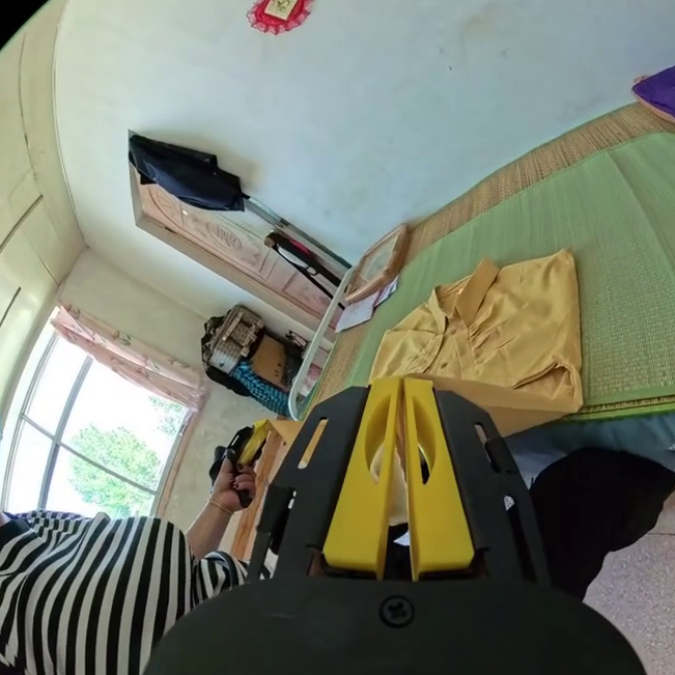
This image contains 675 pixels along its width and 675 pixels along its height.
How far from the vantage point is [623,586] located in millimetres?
285

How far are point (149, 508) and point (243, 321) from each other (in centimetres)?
221.5

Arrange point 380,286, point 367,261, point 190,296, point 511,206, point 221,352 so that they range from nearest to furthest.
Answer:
1. point 511,206
2. point 380,286
3. point 367,261
4. point 221,352
5. point 190,296

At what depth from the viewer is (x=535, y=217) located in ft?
1.916

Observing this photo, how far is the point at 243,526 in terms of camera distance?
2650mm

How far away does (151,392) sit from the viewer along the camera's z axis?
8.766 feet

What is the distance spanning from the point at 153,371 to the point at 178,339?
41.8 centimetres

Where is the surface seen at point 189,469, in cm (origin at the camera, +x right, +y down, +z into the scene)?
(-159.6, 126.6, 265.7)

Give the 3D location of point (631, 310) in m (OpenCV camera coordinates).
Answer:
(0.413, -0.061, 0.278)

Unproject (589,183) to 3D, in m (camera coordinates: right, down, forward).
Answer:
(0.557, -0.402, 0.471)

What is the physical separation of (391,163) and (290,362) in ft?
6.449

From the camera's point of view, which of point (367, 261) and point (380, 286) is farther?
point (367, 261)

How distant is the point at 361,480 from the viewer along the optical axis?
0.071 meters

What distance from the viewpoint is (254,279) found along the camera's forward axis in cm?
235.0

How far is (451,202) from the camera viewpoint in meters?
1.072

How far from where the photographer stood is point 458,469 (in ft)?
0.223

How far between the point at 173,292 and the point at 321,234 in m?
2.145

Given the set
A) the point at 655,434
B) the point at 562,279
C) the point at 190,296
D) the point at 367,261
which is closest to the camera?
the point at 655,434

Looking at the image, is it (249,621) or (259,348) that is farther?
(259,348)

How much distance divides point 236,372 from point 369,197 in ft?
6.512

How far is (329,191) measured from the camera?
1.296 meters

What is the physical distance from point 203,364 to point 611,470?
2996mm

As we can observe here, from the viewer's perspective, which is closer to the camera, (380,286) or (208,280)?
(380,286)
